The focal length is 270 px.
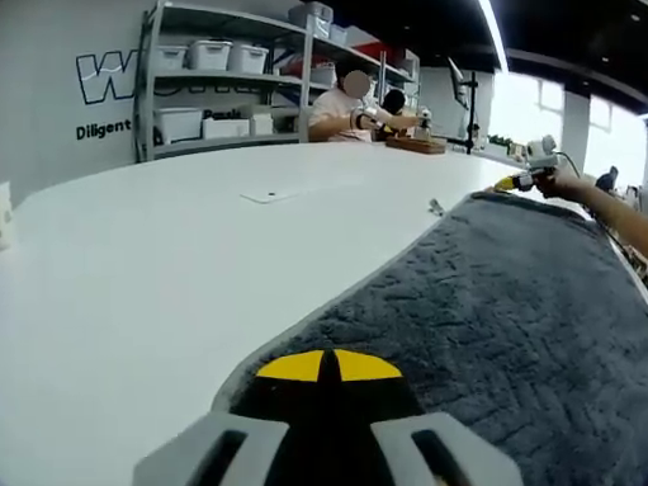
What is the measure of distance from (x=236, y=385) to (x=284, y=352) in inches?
1.16

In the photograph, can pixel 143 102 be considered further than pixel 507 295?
Yes

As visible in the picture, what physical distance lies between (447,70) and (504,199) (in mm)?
6326

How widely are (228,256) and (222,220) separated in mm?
89

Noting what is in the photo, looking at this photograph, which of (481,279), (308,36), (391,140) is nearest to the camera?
(481,279)

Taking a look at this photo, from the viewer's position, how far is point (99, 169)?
1644 mm

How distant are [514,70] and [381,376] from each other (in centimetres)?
673.2

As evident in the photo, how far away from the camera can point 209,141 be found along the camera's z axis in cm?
193.6

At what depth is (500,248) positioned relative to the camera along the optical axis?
24.8 cm

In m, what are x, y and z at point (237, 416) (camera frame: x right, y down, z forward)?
(-0.026, 0.053, 0.066)

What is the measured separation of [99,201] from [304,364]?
1.516 feet

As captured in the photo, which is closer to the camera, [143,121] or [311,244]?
[311,244]

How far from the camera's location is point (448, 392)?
3.63 inches

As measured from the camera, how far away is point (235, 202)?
0.34 m

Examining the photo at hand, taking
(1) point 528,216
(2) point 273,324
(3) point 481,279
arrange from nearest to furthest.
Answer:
(2) point 273,324
(3) point 481,279
(1) point 528,216

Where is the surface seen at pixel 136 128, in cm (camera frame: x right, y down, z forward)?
(-168.0, -99.7, 179.1)

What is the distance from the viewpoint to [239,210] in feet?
1.05

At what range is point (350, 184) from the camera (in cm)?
47.0

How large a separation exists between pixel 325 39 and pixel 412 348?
3089 mm

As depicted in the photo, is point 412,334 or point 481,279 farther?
point 481,279

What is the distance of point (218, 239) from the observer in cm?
24.2

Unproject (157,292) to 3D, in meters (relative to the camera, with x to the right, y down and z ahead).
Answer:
(-0.117, 0.036, 0.160)

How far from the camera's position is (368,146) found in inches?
47.87
